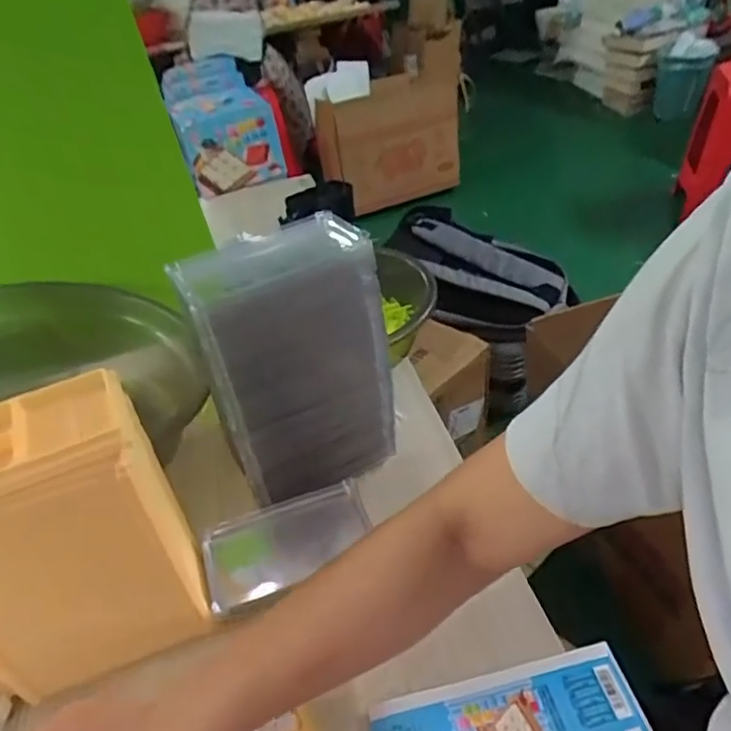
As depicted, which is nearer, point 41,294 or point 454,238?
point 41,294

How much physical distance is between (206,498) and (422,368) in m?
0.684

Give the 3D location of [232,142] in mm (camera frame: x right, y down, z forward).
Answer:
(-241, -406, 1094)

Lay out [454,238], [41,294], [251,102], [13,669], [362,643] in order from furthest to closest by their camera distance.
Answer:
[454,238] > [251,102] > [41,294] > [13,669] > [362,643]

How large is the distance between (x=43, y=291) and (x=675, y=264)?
61.8 centimetres

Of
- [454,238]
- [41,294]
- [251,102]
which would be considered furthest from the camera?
[454,238]

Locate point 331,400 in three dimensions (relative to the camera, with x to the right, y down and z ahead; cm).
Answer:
(-2.8, 2.9, 50.2)

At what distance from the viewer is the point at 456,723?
396 millimetres

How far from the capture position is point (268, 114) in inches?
46.52

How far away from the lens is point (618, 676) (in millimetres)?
407

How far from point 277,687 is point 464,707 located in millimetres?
132

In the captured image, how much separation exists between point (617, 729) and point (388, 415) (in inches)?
11.18

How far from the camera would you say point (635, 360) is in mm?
279

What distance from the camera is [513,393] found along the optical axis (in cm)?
148.4

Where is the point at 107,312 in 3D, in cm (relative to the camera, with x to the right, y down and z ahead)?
(-29.1, -6.0, 67.9)

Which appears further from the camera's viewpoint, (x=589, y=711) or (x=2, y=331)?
(x=2, y=331)

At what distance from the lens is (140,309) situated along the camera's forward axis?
0.676 meters

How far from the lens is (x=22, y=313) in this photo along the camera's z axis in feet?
2.154

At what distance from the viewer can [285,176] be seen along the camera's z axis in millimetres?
1214

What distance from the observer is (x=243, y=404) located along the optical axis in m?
0.466

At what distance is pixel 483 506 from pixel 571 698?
164 mm

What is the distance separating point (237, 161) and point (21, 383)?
617 millimetres
